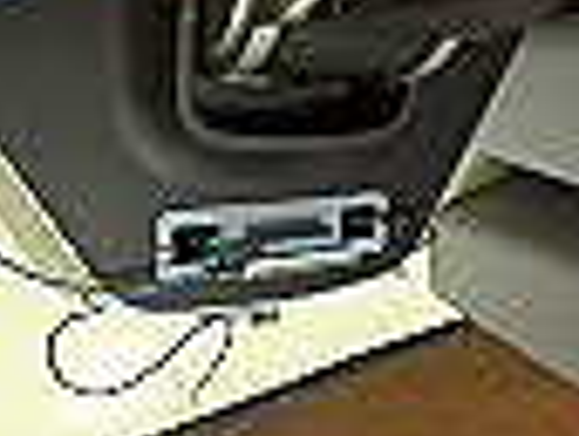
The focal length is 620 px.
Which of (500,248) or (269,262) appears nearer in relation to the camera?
(269,262)

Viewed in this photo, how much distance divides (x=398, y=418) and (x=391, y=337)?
0.644ft

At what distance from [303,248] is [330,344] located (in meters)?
0.630

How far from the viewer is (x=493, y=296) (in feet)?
3.404

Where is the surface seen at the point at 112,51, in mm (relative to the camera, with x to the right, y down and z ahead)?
(-113, -106, 386)

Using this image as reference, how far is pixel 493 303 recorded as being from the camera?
1042mm

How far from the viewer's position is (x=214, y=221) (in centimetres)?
45.9

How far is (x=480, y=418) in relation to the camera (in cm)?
138.9

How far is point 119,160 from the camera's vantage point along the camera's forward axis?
15.98 inches

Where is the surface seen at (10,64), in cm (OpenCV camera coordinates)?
(-16.7, -9.2, 35.7)

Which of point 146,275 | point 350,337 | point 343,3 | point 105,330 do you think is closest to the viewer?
point 343,3

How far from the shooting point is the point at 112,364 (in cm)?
83.8

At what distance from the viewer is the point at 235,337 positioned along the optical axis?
963mm

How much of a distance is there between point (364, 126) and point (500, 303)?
2.053 feet

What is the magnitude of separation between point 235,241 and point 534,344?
690 millimetres

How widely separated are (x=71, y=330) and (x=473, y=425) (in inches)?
37.73

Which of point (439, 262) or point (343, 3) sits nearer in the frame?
point (343, 3)

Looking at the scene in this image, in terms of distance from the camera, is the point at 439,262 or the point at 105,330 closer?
the point at 105,330

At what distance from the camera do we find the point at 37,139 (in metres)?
0.374

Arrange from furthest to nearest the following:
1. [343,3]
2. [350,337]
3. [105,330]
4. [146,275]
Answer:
[350,337] > [105,330] > [146,275] > [343,3]

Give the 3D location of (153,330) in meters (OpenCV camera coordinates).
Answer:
(-0.194, 0.160, 0.858)

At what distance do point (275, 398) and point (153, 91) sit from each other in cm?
73.9

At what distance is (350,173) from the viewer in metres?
0.534
